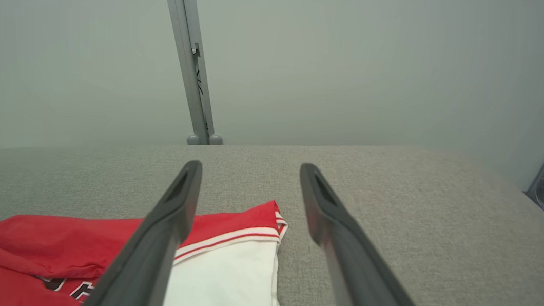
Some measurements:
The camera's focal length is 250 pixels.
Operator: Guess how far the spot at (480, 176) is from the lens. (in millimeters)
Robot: 374 mm.
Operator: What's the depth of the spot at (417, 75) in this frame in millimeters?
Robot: 632 mm.
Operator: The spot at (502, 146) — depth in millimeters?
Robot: 720 mm.
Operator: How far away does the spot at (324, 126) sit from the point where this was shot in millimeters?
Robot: 715 mm.
